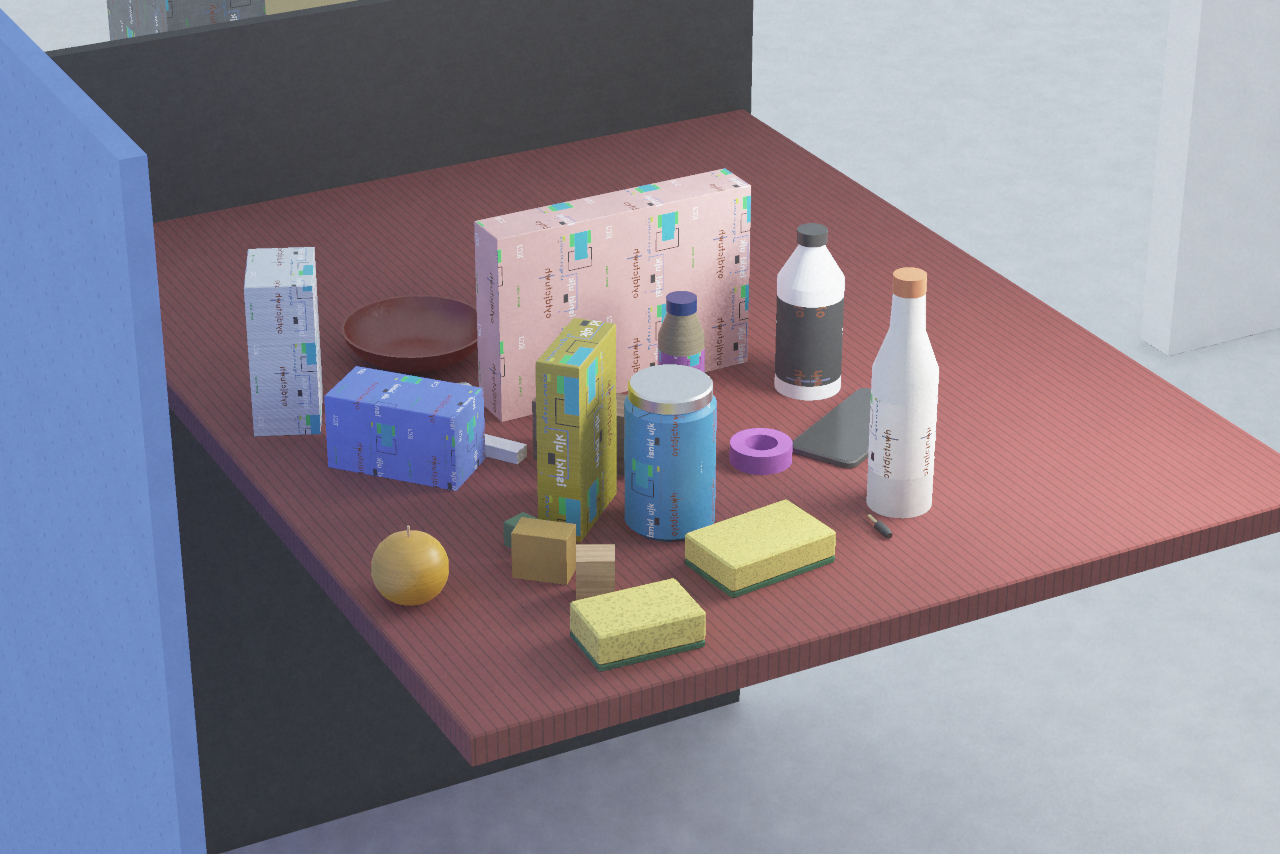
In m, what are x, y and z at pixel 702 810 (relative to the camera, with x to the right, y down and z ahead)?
(0.081, 0.500, 3.690)

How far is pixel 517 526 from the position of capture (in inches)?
97.78

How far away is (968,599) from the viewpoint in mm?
2471

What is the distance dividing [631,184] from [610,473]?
0.767 metres

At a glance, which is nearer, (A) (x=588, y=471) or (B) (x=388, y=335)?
(A) (x=588, y=471)

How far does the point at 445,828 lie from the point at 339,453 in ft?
3.627

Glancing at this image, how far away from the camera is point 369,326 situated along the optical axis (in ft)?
9.556

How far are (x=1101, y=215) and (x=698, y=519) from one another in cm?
305.5

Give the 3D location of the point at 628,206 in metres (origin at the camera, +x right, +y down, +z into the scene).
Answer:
(-0.011, -0.213, 2.741)

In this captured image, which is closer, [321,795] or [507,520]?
[507,520]

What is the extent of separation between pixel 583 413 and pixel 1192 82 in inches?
95.55

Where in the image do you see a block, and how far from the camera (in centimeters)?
(543, 550), 247.3 centimeters

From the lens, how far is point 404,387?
8.716ft

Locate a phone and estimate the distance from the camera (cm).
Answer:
(839, 433), 272.2 cm

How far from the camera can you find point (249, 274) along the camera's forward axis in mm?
2686

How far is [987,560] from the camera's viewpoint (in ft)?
8.275

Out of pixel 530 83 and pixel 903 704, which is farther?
pixel 903 704

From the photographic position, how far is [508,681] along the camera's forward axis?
2.344 meters

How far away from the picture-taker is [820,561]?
8.230 ft
